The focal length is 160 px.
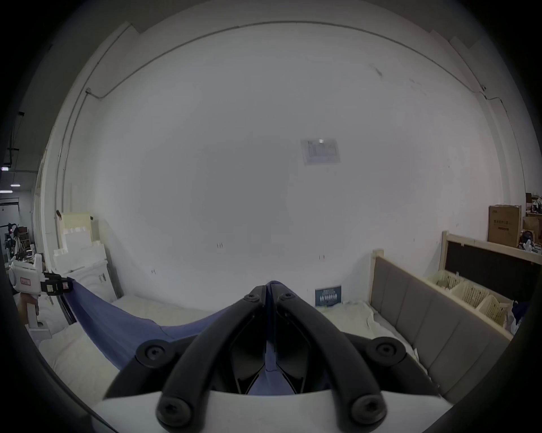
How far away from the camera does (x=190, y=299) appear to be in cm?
99.7

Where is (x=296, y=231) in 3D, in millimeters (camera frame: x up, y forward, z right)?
(-86, 912, 145)

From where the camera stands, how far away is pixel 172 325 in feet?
2.34

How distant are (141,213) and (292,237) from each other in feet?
3.86

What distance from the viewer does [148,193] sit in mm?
991

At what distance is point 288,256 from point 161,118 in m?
1.46

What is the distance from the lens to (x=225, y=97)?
2.971 feet

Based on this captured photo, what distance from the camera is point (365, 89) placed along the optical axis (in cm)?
81.2

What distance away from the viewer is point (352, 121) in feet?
2.77

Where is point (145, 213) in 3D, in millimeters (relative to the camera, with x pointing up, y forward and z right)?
(29, 1002, -983)

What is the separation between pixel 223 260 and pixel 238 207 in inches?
13.82

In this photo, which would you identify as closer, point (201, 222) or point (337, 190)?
point (337, 190)

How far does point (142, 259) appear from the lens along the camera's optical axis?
103.0 centimetres

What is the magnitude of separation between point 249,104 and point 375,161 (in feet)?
2.95

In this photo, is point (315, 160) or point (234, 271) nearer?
point (315, 160)

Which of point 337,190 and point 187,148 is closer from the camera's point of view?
point 337,190

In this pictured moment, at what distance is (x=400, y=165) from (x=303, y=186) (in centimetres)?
72.3

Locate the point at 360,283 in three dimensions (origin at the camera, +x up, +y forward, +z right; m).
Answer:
(-0.435, 0.893, 0.581)

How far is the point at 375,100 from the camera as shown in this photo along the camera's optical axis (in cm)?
81.3

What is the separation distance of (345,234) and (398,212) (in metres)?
0.43

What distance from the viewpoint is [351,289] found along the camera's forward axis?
90.0 centimetres
